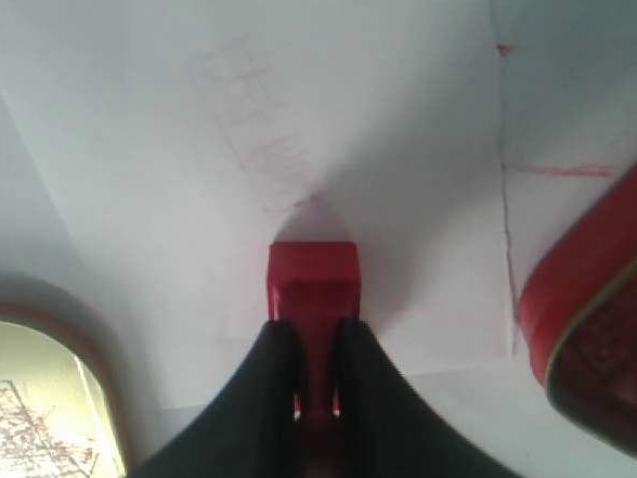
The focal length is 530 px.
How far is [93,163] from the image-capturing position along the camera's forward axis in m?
0.116

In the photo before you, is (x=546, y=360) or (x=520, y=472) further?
(x=520, y=472)

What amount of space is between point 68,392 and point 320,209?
0.091 m

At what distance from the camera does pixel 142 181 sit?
0.390 ft

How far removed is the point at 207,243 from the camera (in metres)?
0.128

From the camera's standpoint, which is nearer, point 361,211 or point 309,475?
point 309,475

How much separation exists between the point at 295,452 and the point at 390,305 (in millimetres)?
49

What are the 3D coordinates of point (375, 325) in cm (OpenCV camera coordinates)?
(1.5, 2.3, 14.2)

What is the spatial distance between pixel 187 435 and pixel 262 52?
7.1 cm

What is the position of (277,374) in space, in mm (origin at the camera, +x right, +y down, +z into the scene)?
(-7, 23, 92)

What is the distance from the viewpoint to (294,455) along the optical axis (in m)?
0.102

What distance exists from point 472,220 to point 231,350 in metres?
0.072

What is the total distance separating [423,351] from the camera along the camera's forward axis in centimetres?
14.7

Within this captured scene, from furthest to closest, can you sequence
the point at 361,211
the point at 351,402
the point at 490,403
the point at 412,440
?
the point at 490,403 > the point at 361,211 > the point at 351,402 > the point at 412,440

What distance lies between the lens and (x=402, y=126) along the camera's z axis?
0.371 feet

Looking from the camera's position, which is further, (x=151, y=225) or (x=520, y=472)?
(x=520, y=472)

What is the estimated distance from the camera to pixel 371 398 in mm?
85

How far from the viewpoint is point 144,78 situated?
0.107 m

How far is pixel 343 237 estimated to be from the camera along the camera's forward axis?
0.128m

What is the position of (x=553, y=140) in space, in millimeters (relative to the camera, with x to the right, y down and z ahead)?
(50, -21, 115)

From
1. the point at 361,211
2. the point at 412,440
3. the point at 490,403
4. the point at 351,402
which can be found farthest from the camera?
the point at 490,403

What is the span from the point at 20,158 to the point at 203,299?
5.3 cm

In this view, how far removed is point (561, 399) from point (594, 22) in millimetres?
83
